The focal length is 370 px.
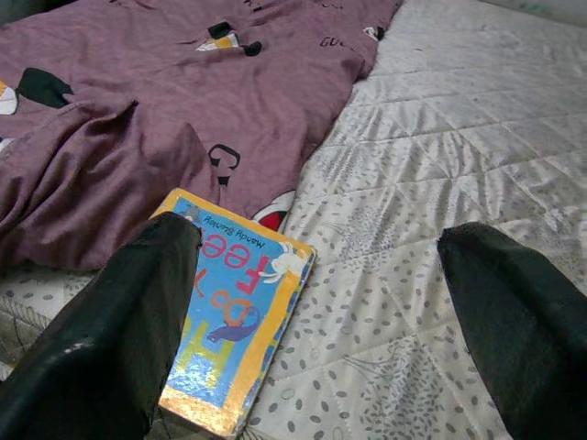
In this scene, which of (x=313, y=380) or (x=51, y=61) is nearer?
(x=313, y=380)

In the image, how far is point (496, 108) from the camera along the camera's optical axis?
2.274ft

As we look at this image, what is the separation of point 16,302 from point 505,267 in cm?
39.4

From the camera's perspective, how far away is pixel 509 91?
75.2cm

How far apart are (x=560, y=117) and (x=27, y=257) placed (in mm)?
857

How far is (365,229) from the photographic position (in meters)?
0.446

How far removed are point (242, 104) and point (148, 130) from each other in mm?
186

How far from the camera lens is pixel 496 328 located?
0.251ft

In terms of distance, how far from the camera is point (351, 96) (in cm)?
65.1

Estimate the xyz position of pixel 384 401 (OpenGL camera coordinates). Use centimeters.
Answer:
(7.7, -15.5, -31.5)

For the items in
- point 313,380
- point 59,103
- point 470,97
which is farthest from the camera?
point 470,97

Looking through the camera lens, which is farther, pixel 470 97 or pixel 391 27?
pixel 391 27

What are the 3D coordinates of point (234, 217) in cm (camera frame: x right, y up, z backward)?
(-6.3, -0.1, -40.0)

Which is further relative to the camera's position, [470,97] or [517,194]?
[470,97]

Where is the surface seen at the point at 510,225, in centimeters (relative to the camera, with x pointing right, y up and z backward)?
(28.0, -1.0, -48.3)

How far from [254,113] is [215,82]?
11.0 cm

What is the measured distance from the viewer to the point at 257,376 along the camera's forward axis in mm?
309

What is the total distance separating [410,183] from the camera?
1.683 feet

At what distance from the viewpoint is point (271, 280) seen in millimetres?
362

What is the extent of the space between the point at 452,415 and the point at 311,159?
0.342 m

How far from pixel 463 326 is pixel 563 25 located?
1.369 m

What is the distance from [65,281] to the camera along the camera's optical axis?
13.80 inches

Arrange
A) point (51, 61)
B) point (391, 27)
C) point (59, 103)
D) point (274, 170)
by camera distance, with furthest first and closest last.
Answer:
point (391, 27), point (51, 61), point (59, 103), point (274, 170)
